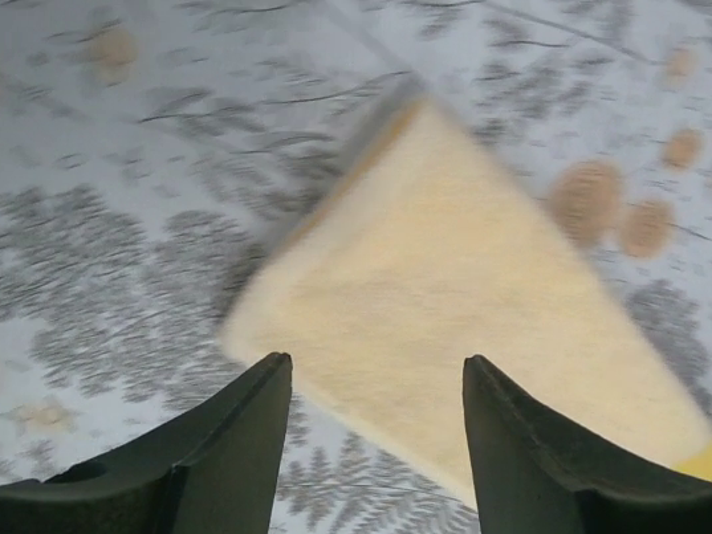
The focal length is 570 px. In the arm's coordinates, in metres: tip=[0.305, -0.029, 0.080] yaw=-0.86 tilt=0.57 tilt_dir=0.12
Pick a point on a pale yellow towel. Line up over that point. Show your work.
Pale yellow towel: at (427, 273)
Spot straight below the gripper: (308, 265)
Offset right in the image ~ 0.050 m
Offset up in the image ~ -0.010 m
Image right, in the arm's axes = (cos(yaw), sin(yaw)) = (cos(-0.86), sin(-0.86)) = (0.652, -0.758)
Image up, in the arm's axes = (-sin(yaw), cos(yaw)) = (0.758, 0.652)
Move = offset right * image right + offset up * image up = 0.050 * (0.652, -0.758) + (-0.010) * (0.758, 0.652) = (0.025, -0.044) m
Target = tip + move = (0.305, -0.029) + (0.025, -0.044) = (0.330, -0.073) m
Length of the move = sqrt(0.025**2 + (-0.044)**2) = 0.051 m
Lined up to begin with (within 0.02 m)? 0.051 >= 0.02, so no
